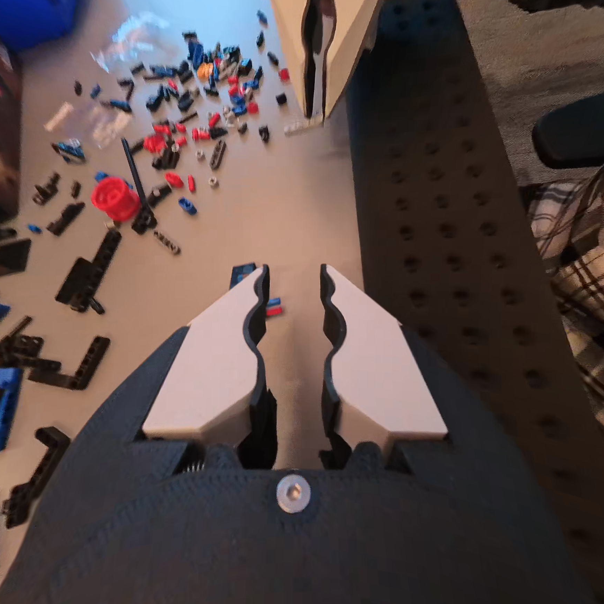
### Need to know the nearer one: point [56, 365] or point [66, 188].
point [56, 365]

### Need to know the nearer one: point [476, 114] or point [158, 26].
point [476, 114]

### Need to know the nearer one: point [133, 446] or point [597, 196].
point [133, 446]

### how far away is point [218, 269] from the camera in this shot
8.3 inches

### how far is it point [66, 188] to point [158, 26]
9.1 inches

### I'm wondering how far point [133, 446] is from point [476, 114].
10.3 inches

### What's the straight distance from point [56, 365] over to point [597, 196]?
15.2 inches

